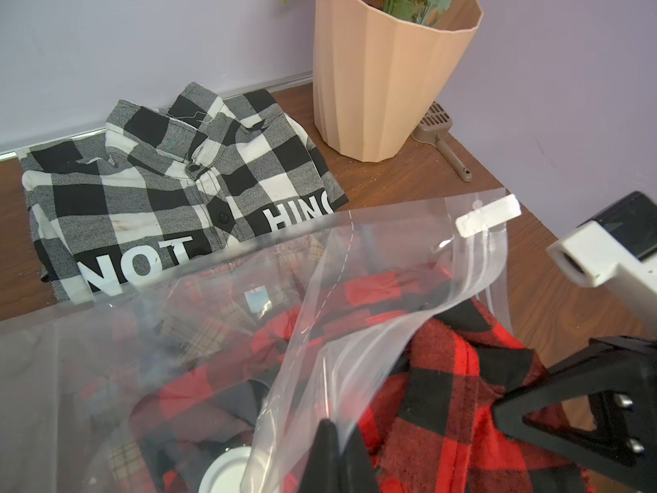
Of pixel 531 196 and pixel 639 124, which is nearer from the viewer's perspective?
pixel 639 124

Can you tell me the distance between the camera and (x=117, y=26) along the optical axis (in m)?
0.328

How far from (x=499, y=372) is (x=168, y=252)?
0.962ft

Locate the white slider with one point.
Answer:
[488,215]

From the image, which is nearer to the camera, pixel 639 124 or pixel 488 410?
pixel 488 410

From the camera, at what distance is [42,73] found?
12.51 inches

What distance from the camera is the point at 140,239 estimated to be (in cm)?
27.1

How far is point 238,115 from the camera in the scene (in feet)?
1.251

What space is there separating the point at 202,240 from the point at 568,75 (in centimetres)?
52.6

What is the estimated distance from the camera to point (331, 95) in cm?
37.2

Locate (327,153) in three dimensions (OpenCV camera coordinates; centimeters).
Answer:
(-0.2, -13.1, 43.3)

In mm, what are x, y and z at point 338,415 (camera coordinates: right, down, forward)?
(3, 47, 80)

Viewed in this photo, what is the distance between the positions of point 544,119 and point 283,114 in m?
0.400

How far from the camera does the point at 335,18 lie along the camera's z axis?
305 millimetres

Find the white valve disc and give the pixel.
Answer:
(226, 469)

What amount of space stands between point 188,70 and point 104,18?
9.6 cm

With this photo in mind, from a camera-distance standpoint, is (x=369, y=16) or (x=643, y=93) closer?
(x=369, y=16)

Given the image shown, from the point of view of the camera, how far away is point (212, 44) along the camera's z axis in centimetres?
39.6

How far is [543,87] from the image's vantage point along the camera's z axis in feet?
1.379
